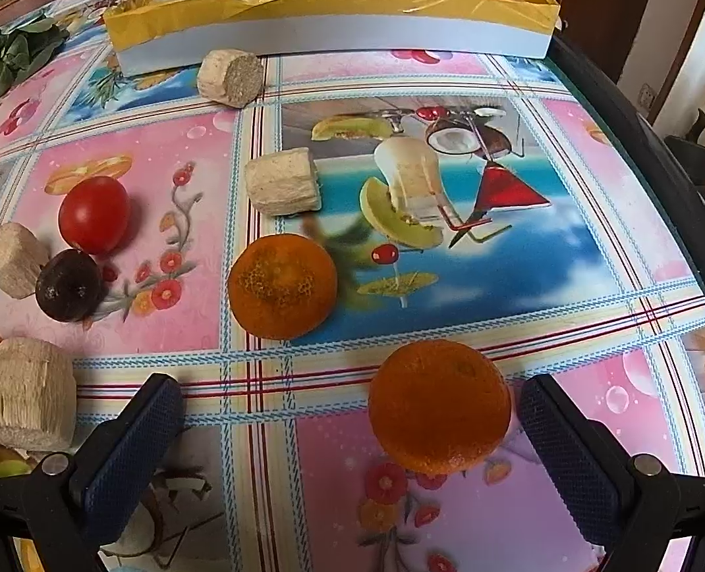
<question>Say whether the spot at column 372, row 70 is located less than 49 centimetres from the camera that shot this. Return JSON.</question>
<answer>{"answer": true}</answer>
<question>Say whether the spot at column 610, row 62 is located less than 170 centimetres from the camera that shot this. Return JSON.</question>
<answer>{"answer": true}</answer>
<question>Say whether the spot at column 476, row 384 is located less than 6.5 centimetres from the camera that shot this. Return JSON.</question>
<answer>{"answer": false}</answer>
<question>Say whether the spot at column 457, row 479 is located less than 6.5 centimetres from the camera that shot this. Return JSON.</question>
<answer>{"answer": false}</answer>
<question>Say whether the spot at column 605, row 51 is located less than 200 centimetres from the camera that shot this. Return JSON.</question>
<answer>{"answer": true}</answer>
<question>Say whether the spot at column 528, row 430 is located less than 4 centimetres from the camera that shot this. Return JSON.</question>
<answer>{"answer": false}</answer>
